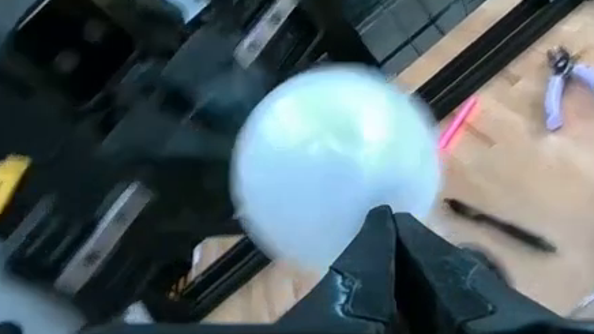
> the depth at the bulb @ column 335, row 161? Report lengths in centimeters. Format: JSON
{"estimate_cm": 11.9}
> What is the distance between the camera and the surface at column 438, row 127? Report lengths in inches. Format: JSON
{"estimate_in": 20.7}
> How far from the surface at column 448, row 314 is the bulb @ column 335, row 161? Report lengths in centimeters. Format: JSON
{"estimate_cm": 6.4}
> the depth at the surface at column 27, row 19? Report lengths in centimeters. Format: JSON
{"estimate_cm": 16.7}
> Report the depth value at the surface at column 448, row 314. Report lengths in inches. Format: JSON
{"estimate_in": 2.4}
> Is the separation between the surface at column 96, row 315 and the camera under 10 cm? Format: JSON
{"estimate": false}
